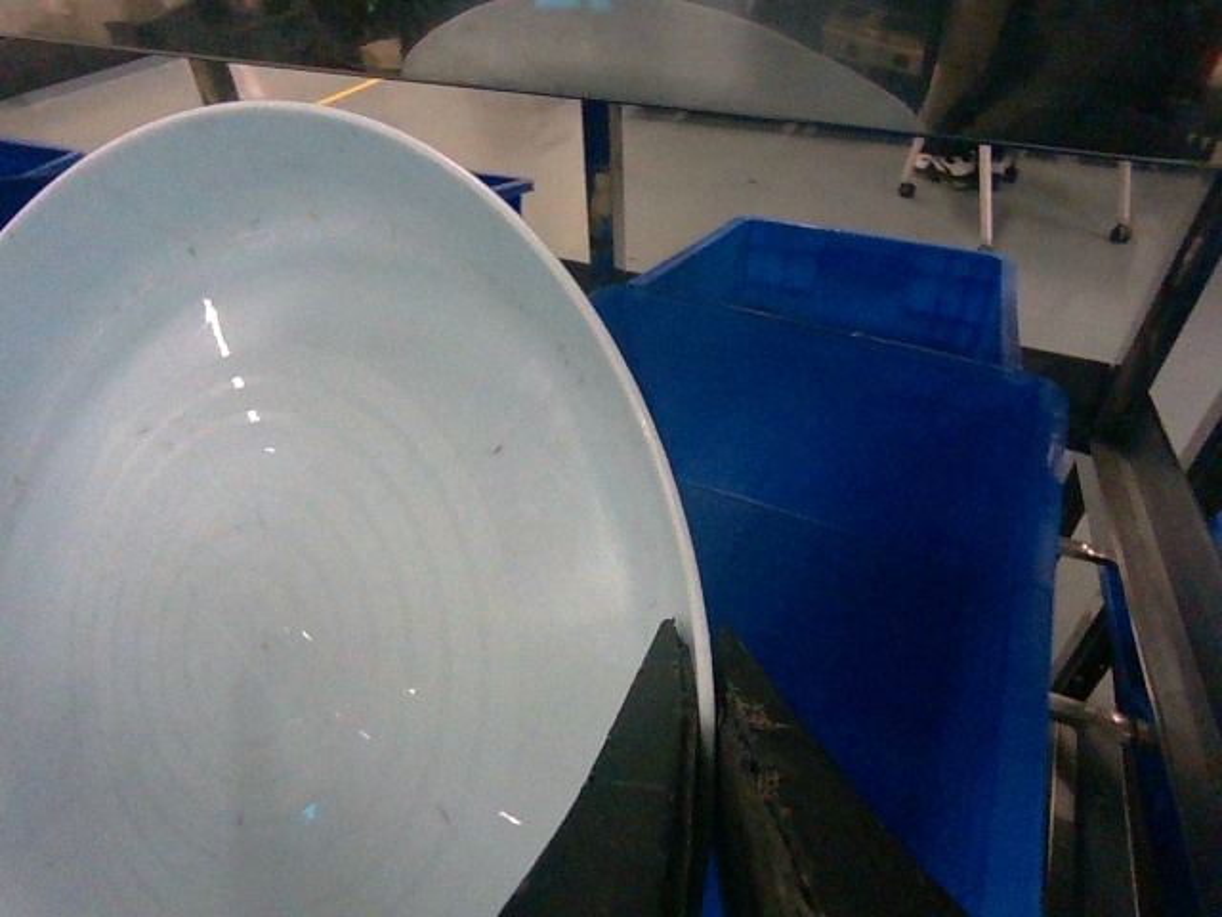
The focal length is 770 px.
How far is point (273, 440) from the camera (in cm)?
13.5
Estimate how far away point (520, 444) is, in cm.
11.5
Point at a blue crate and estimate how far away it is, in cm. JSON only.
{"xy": [919, 295], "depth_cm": 93.2}
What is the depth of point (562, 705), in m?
0.111
